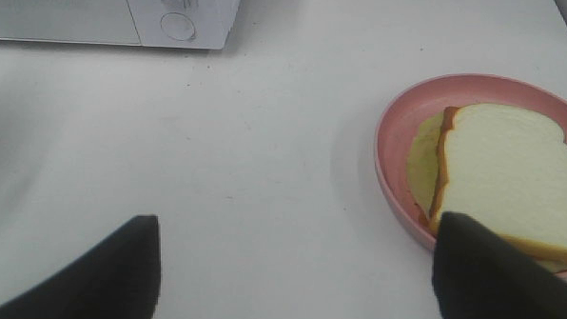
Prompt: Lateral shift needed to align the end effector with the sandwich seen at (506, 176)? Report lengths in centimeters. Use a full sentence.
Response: The left/right gap between the gripper fingers and the sandwich seen at (506, 176) measures 16.6 centimeters to the right.

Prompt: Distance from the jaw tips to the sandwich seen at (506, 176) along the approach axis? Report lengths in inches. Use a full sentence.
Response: In the gripper's forward direction, the gap from the tips to the sandwich seen at (506, 176) measures 8.9 inches.

